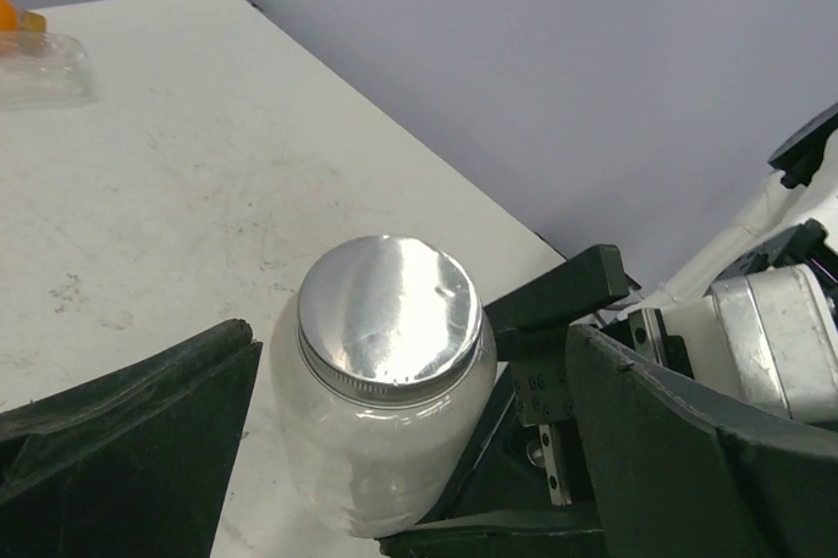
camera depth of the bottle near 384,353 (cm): 14.0
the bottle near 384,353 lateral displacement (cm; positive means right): -0.6
